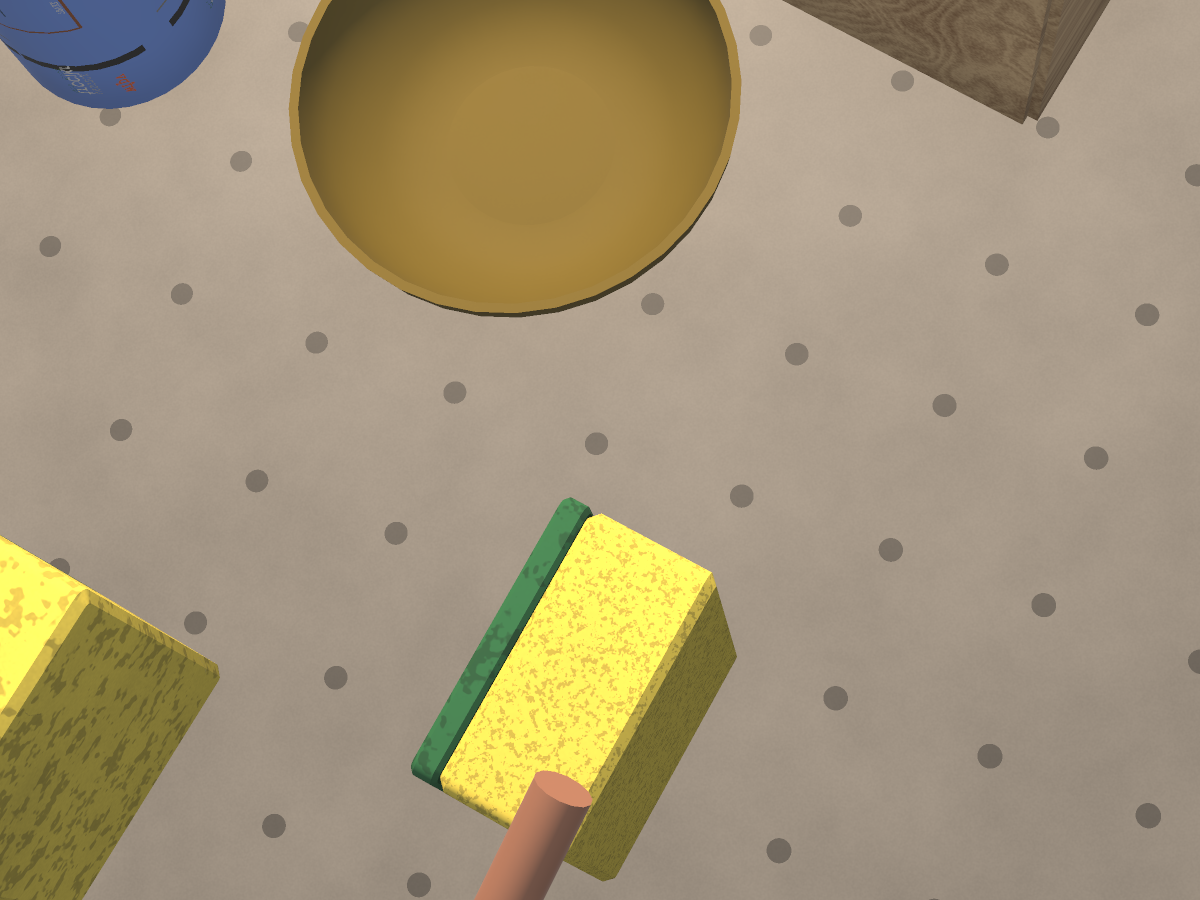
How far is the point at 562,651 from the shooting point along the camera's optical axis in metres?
0.432

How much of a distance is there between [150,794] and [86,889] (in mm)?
193

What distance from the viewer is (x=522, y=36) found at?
0.742m

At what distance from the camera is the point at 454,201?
731 mm

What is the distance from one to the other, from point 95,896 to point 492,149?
0.881 ft

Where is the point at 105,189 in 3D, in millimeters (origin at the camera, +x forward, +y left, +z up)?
(750, 165, 87)

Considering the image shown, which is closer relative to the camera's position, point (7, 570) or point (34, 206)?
point (7, 570)

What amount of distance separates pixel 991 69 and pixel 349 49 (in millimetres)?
204

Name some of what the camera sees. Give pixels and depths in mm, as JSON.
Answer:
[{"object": "bowl", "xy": [513, 141], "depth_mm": 735}]

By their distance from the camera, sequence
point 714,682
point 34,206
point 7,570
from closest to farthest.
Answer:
1. point 7,570
2. point 714,682
3. point 34,206

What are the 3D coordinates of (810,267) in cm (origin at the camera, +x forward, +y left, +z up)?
(71.8, -6.7, 5.8)

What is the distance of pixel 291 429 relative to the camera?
72.3cm

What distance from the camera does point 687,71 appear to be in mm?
719

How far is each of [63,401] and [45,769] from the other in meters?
0.303

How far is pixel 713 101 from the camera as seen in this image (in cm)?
70.8

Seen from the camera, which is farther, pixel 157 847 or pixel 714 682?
pixel 157 847

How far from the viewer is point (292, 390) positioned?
72.6cm

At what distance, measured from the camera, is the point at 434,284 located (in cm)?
70.4
